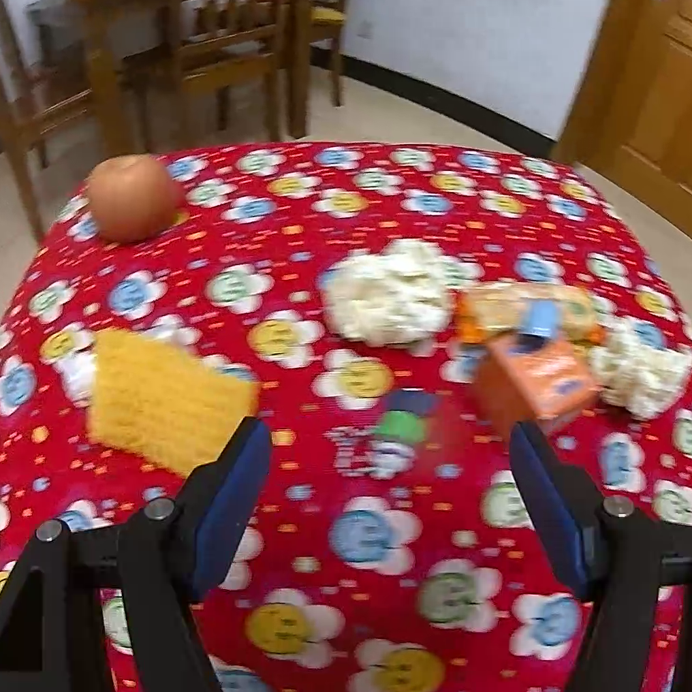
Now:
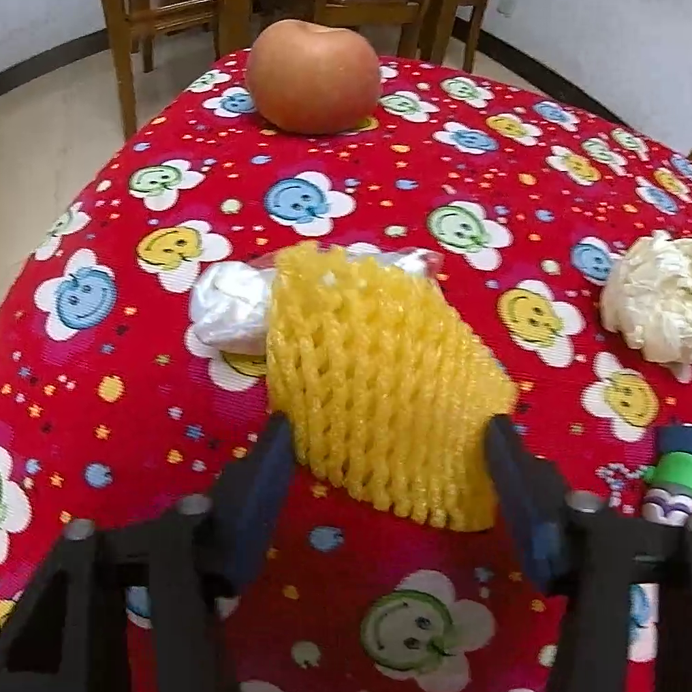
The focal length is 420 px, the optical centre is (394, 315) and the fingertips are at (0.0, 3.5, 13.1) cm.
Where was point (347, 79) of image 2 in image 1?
[147, 198]
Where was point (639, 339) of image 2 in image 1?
[354, 334]
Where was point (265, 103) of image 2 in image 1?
[103, 226]
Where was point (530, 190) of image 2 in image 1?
[294, 238]
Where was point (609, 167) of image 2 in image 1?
[378, 191]
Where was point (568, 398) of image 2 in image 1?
[301, 388]
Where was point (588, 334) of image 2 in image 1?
[326, 338]
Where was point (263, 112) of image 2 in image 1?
[103, 233]
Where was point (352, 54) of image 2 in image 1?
[148, 179]
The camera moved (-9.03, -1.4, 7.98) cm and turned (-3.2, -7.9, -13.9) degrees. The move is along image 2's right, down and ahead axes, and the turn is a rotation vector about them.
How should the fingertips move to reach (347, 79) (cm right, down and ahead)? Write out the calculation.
Same point in image 1: (147, 198)
Lens distortion: too large to triangulate
Estimated depth ≈ 19.0 cm
Right of the camera ≈ -2.5 cm
Down from the camera ≈ -12.1 cm
From the fingertips = (right, down, depth) - fingertips = (-2.5, -12.1, 19.0) - (0.0, 3.5, 13.1) = (-2.5, -15.6, 5.9) cm
Between the fingers? no
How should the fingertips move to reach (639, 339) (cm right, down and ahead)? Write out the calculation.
Same point in image 1: (354, 334)
Lens distortion: too large to triangulate
Estimated depth ≈ 14.8 cm
Right of the camera ≈ 9.8 cm
Down from the camera ≈ 1.0 cm
From the fingertips = (right, down, depth) - fingertips = (9.8, 1.0, 14.8) - (0.0, 3.5, 13.1) = (9.8, -2.5, 1.7) cm
Between the fingers? no
